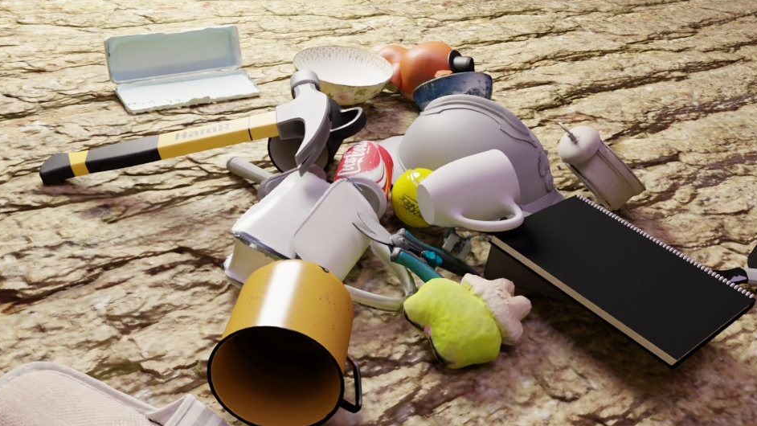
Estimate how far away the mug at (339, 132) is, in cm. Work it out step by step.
Edge pixels: (277, 169), (363, 110)
Physical size: about 12.7 cm
Size in the image = sqrt((363 - 277)^2 + (169 - 110)^2) = 104 px
Focal length: about 740 px
Distance = focal length * physical size / size in the image = 740 * 12.7 / 104 = 90.4 cm
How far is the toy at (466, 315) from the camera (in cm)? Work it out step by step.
Edge pixels: (402, 308), (531, 308)
Physical size: about 11.7 cm
Size in the image = 531 - 402 = 129 px
Distance = focal length * physical size / size in the image = 740 * 11.7 / 129 = 67.1 cm
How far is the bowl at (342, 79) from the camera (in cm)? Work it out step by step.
Edge pixels: (295, 68), (392, 68)
Physical size: about 14.1 cm
Size in the image = 392 - 295 = 97 px
Distance = focal length * physical size / size in the image = 740 * 14.1 / 97 = 107.6 cm
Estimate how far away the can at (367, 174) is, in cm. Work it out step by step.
Edge pixels: (339, 162), (388, 204)
Physical size: about 7.4 cm
Size in the image = sqrt((388 - 339)^2 + (204 - 162)^2) = 65 px
Distance = focal length * physical size / size in the image = 740 * 7.4 / 65 = 84.2 cm
